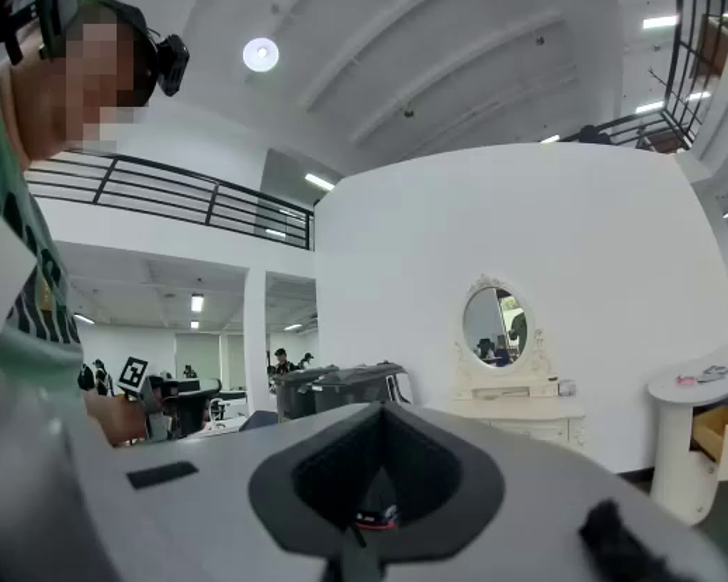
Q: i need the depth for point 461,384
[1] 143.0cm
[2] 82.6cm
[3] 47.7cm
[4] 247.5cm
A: 1
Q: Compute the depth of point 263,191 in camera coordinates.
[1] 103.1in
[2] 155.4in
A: 2
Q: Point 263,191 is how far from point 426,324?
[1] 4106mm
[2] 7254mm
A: 1
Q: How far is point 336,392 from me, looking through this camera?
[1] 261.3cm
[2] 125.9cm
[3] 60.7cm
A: 2
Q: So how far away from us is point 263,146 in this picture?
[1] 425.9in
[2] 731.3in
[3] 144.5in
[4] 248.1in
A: 3
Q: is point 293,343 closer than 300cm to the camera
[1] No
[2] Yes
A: 1
